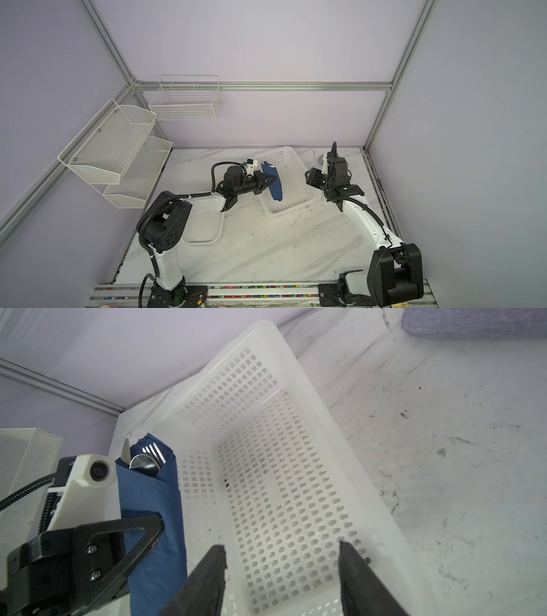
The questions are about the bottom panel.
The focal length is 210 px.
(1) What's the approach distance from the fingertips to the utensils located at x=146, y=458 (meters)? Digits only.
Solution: 0.126
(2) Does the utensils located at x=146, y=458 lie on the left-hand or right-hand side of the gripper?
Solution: left
